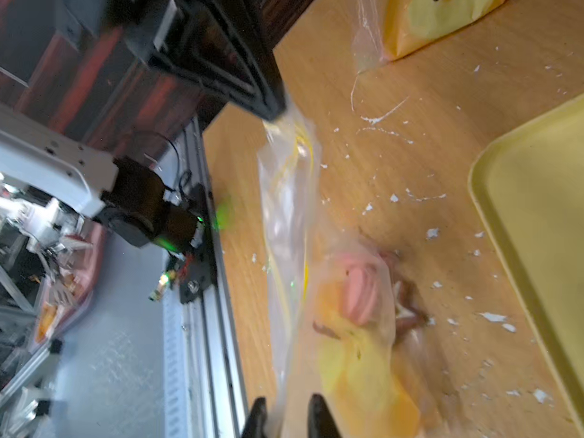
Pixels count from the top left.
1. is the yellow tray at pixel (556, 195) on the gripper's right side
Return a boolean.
True
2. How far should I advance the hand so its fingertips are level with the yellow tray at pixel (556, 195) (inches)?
Approximately 5.3 in
